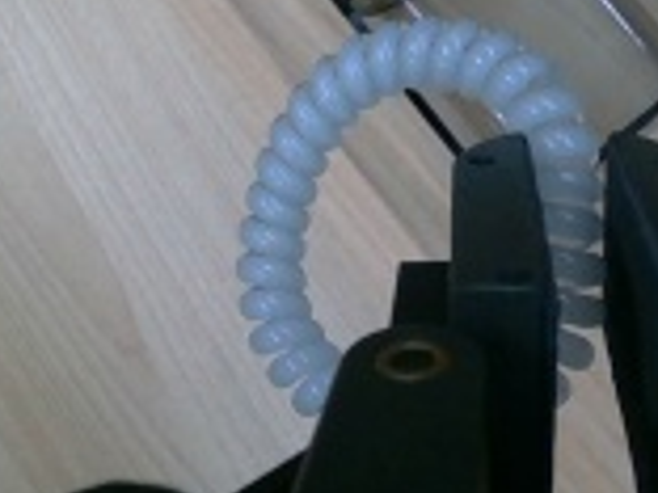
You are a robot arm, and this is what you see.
depth of the surface at column 609, row 431 ... 20.9 cm
line length the surface at column 626, row 10 to the surface at column 634, row 27 ... 0.4 cm
dist the surface at column 609, row 431 to the surface at column 234, row 18 ... 13.3 cm
